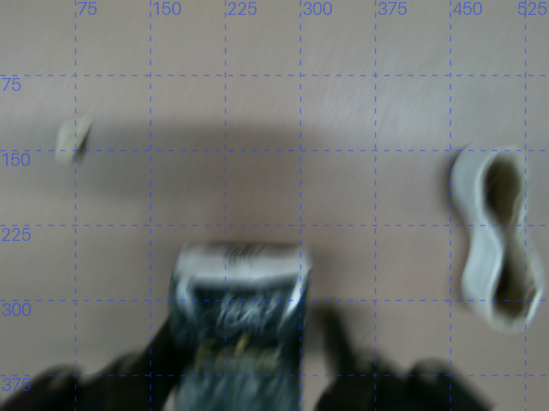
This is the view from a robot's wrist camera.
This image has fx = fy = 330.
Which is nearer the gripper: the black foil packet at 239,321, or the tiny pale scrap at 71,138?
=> black foil packet
